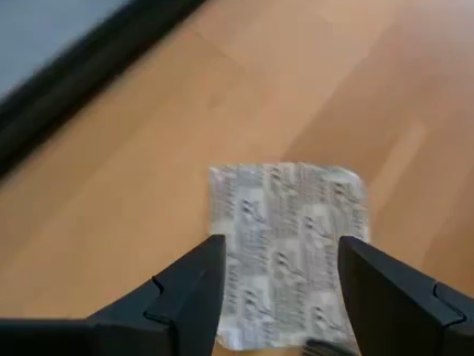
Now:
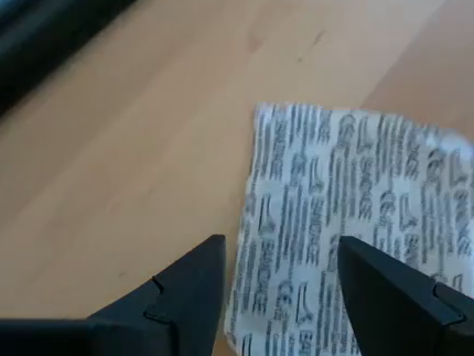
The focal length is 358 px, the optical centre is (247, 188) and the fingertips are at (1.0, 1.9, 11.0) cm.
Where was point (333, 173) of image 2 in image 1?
[269, 209]
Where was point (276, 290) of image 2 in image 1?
[242, 297]
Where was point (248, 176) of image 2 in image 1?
[207, 220]
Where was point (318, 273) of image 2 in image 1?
[269, 281]
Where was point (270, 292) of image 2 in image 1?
[238, 299]
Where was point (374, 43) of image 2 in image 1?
[293, 114]
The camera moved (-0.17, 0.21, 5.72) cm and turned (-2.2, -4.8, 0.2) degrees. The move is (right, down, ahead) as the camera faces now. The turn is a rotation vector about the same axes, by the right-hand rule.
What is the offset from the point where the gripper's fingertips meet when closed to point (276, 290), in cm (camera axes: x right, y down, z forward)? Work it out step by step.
In image 1: (242, 297)
Lens distortion: small
With the camera's turn undone = (242, 297) rotated by (2.2, 4.8, -0.2) degrees = (272, 282)
Parallax in y = 282 - 290 = -8 px, too small to triangulate
Depth by eye ≈ 11.3 cm
Right of the camera = (x - centre x) × depth / focal length = (276 - 247) × 11.3 / 358 = 0.9 cm
Down from the camera = (y - centre y) × depth / focal length = (290 - 188) × 11.3 / 358 = 3.2 cm
From the fingertips = (right, down, depth) - fingertips = (0.9, 3.2, 11.3) - (1.0, 1.9, 11.0) = (-0.1, 1.3, 0.3) cm
Is that point where the fingertips would close? maybe
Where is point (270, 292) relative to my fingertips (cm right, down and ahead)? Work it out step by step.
In image 1: (238, 299)
Lens distortion: small
With the camera's turn undone = (238, 299) rotated by (2.2, 4.8, -0.2) degrees = (268, 284)
Parallax in y = 284 - 292 = -8 px, too small to triangulate
Depth by eye ≈ 11.3 cm
Right of the camera = (x - centre x) × depth / focal length = (270 - 247) × 11.3 / 358 = 0.7 cm
Down from the camera = (y - centre y) × depth / focal length = (292 - 188) × 11.3 / 358 = 3.3 cm
From the fingertips = (right, down, depth) - fingertips = (0.7, 3.3, 11.3) - (1.0, 1.9, 11.0) = (-0.3, 1.4, 0.3) cm
Is that point where the fingertips would close? maybe
